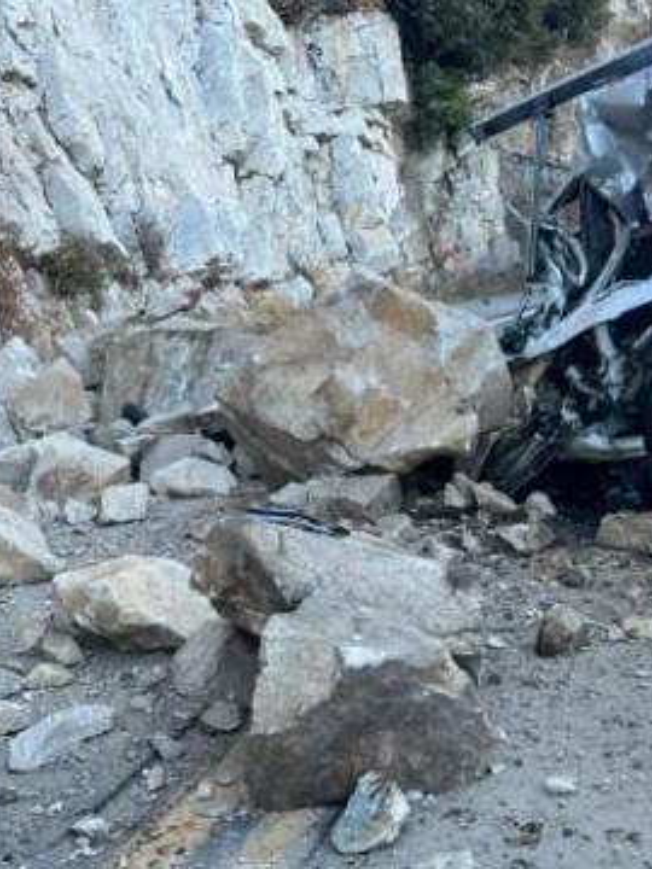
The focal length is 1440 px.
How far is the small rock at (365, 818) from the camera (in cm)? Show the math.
Edges: (385, 775), (341, 854)
Actual size ≈ 21.1 cm
Size in the image = sqrt((385 - 341)^2 + (854 - 775)^2) = 90 px
Depth = focal length * actual size / size in the image = 1440 * 21.1 / 90 = 337.6 cm
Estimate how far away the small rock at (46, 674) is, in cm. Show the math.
Edges: (24, 678), (74, 674)
Actual size ≈ 14.4 cm
Size in the image = sqrt((74 - 24)^2 + (678 - 674)^2) = 50 px
Depth = focal length * actual size / size in the image = 1440 * 14.4 / 50 = 414.7 cm
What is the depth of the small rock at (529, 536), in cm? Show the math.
Edges: (497, 539), (556, 533)
Actual size ≈ 22.6 cm
Size in the image = sqrt((556 - 497)^2 + (539 - 533)^2) = 59 px
Depth = focal length * actual size / size in the image = 1440 * 22.6 / 59 = 551.6 cm
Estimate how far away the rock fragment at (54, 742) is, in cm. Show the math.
Edges: (7, 768), (113, 708)
Actual size ≈ 32.3 cm
Size in the image = sqrt((113 - 7)^2 + (768 - 708)^2) = 122 px
Depth = focal length * actual size / size in the image = 1440 * 32.3 / 122 = 381.2 cm
